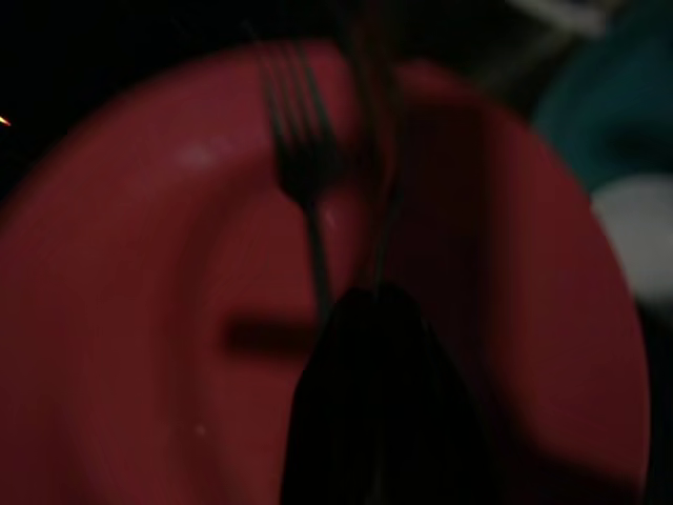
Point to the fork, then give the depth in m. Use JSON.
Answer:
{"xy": [293, 137], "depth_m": 0.155}

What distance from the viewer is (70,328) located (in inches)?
5.48

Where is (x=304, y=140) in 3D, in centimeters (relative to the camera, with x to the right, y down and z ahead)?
(-1.2, -3.9, 15.5)

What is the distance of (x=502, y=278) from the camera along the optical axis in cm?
13.0

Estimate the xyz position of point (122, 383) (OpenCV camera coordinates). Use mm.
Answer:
(-70, 43, 137)

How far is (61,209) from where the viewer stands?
14.3 cm

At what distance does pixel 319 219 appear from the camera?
15.0cm

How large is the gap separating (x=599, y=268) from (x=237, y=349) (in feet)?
0.376

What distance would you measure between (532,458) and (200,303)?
11.2cm

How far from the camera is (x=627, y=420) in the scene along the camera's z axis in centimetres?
11.4

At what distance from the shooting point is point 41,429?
128mm

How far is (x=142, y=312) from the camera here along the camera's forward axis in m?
0.146

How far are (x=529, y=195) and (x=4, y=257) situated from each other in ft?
0.543

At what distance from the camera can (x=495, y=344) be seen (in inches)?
4.98

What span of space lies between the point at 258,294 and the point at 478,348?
0.073m
